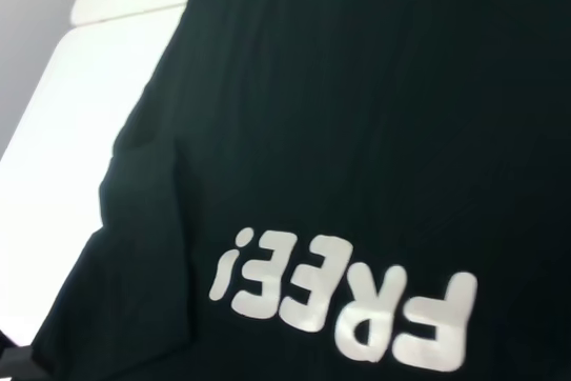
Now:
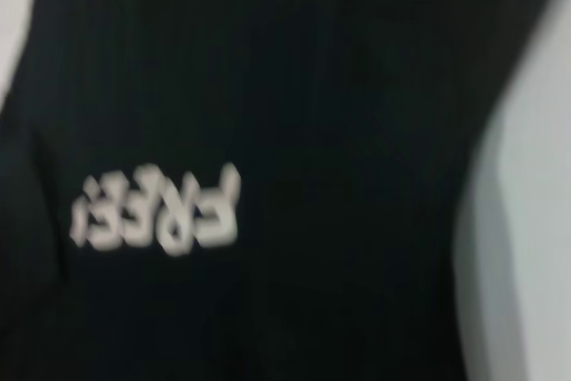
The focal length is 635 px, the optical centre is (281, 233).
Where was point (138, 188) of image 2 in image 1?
[316, 263]
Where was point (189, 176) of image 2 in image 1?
[398, 271]
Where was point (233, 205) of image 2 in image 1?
[464, 326]
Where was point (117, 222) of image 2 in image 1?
[277, 294]
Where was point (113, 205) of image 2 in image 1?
[274, 271]
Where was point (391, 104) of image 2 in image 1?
out of view
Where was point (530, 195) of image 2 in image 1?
out of view
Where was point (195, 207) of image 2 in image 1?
[399, 313]
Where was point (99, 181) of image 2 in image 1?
[259, 236]
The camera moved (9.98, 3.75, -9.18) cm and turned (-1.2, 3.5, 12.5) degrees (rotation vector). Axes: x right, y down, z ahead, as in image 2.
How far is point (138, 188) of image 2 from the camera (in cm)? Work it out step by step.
Same point in image 1: (316, 263)
Lens distortion: small
Corrected for the turn = (316, 263) rotated by (1.2, -3.5, -12.5) degrees = (282, 246)
Disparity in x = 282 − 138 = 144 px
Pixels from centre = 282 − 281 = 1 px
Depth = (focal length × move right − pixels from centre × move ahead) ÷ disparity = (635 × 9.98 − 1 × (-9.18)) ÷ 144 = (6337.3 − (-9.18)) ÷ 144 = 6346.48 ÷ 144 = 44.1 cm
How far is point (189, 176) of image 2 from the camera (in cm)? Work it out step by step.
Same point in image 1: (398, 271)
Lens distortion: small
Corrected for the turn = (398, 271) rotated by (1.2, -3.5, -12.5) degrees = (362, 236)
Disparity in x = 362 − 189 = 173 px
Pixels from centre = 362 − 281 = 81 px
Depth = (focal length × move right − pixels from centre × move ahead) ÷ disparity = (635 × 9.98 − 81 × (-9.18)) ÷ 173 = (6337.3 − (-743.58)) ÷ 173 = 7080.88 ÷ 173 = 40.9 cm
